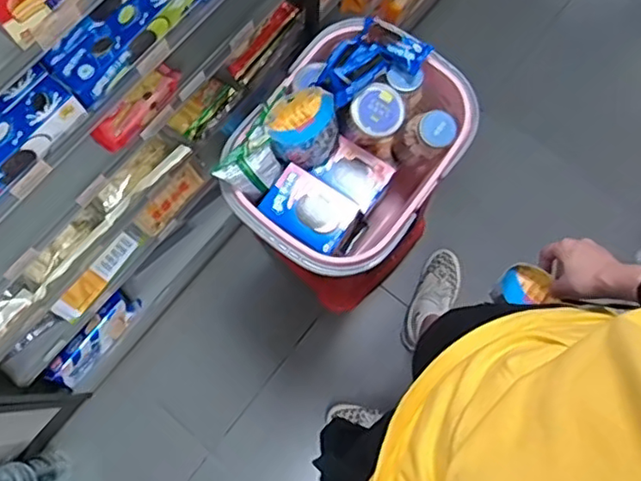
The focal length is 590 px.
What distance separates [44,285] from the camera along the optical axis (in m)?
0.99

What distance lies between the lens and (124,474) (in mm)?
1525

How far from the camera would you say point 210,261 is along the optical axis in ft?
5.17

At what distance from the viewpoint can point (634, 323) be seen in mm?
473

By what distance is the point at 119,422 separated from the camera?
5.000 ft

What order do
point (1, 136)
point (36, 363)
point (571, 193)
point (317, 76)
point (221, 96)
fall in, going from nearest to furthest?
1. point (1, 136)
2. point (317, 76)
3. point (221, 96)
4. point (36, 363)
5. point (571, 193)

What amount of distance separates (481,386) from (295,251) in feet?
1.46

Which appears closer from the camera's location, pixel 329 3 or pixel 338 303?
pixel 329 3

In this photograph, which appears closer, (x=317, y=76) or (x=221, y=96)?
(x=317, y=76)

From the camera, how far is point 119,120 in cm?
84.9

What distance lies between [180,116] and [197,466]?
3.177ft

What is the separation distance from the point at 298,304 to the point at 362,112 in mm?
773

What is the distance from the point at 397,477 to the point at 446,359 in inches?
4.72

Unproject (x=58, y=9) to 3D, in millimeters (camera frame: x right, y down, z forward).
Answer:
(-268, -236, 567)

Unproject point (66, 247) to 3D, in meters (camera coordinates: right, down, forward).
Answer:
(-0.439, 0.010, 0.988)

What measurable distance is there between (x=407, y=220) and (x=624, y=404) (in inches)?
23.29

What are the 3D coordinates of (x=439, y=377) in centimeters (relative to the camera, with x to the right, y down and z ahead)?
(11.0, 12.7, 57.4)

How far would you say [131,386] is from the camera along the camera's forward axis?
1530 mm

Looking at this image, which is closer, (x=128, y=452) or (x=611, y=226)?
(x=128, y=452)

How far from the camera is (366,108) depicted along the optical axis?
3.099ft

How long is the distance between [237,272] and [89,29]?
3.152ft

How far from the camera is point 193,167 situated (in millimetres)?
1248

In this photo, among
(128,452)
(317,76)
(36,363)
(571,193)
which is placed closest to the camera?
(317,76)
